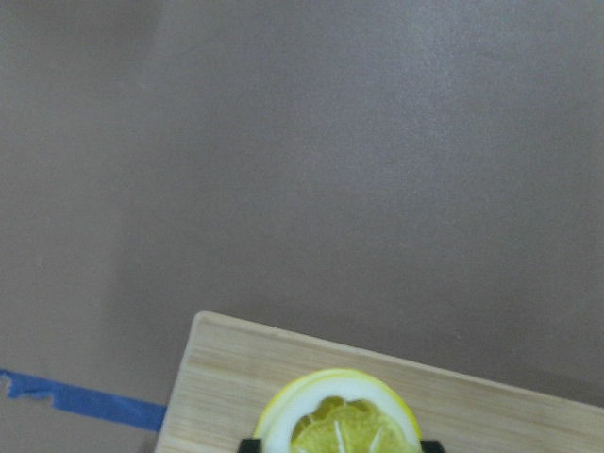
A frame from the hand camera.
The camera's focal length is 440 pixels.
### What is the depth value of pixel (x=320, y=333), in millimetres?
~188 millimetres.

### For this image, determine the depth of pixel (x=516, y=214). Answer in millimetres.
~200 millimetres.

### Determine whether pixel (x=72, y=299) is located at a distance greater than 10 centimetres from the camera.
Yes.

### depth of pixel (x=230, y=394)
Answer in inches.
~6.8 inches.

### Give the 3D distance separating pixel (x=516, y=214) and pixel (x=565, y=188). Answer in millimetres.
~28 millimetres.

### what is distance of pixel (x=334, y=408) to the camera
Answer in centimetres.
~14.1 centimetres.

